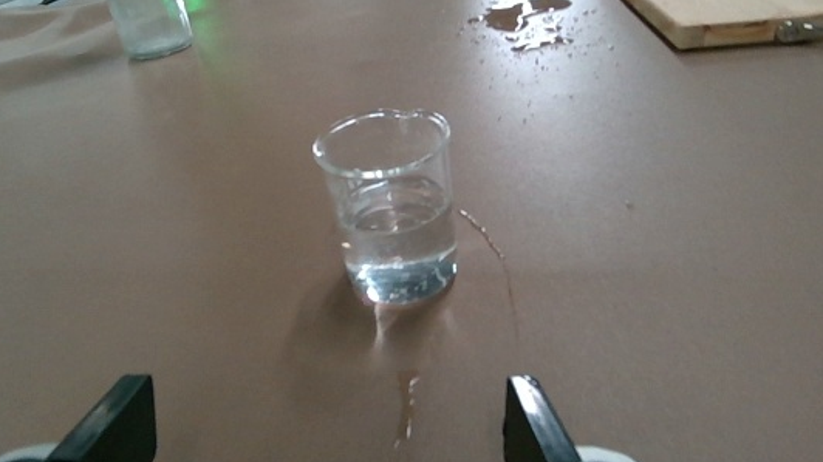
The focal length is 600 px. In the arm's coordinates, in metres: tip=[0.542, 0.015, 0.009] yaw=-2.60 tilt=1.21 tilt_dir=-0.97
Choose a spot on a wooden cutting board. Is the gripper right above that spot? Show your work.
Wooden cutting board: pixel (696, 14)
Where the gripper would land: (349, 444)
Gap right in the image ~ 0.243 m
Gap up in the image ~ 0.302 m
Image right, in the arm's axes = (cos(yaw), sin(yaw)) = (cos(-2.60), sin(-2.60)) = (-0.857, -0.516)
Image up, in the arm's axes = (-sin(yaw), cos(yaw)) = (0.516, -0.857)
Move = gap right * image right + gap up * image up = 0.243 * (-0.857, -0.516) + 0.302 * (0.516, -0.857) = (-0.052, -0.384) m
New position = tip + move = (0.542, 0.015) + (-0.052, -0.384) = (0.490, -0.369) m
Distance to move = sqrt((-0.052)**2 + (-0.384)**2) = 0.388 m
Lined up (within 0.02 m)? 0.388 >= 0.02, so no
